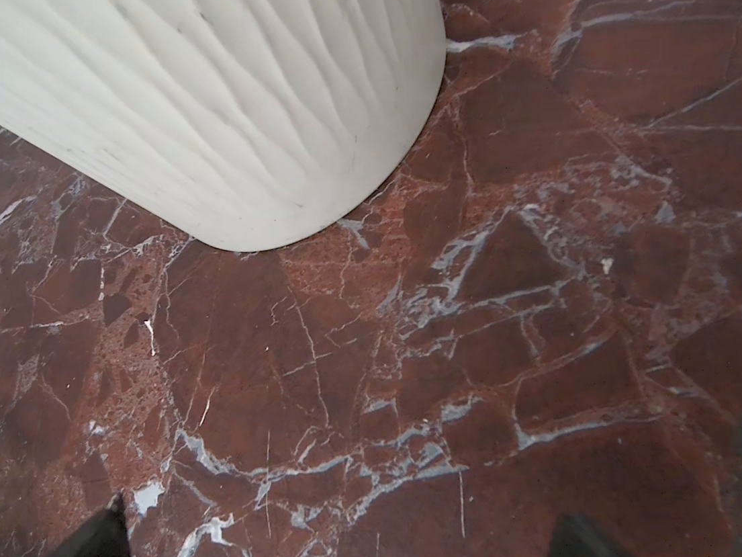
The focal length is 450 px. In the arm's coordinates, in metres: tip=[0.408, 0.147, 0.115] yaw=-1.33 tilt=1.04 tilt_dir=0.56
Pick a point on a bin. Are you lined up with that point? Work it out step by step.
Bin: at (158, 41)
Spot straight below the gripper: (451, 532)
Gap right in the picture ≈ -0.044 m
Gap up in the picture ≈ 0.132 m
Picture right, in the arm's axes = (cos(yaw), sin(yaw)) = (cos(-1.33), sin(-1.33)) = (0.238, -0.971)
Picture up, in the arm's axes = (-sin(yaw), cos(yaw)) = (0.971, 0.238)
Move = gap right × picture right + gap up × picture up = -0.044 × (0.238, -0.971) + 0.132 × (0.971, 0.238) = (0.118, 0.074) m
Target = tip + move = (0.408, 0.147) + (0.118, 0.074) = (0.526, 0.221) m
Distance to move = √(0.118² + 0.074²) = 0.139 m
Lined up (within 0.02 m)? 0.139 ≥ 0.02, so no
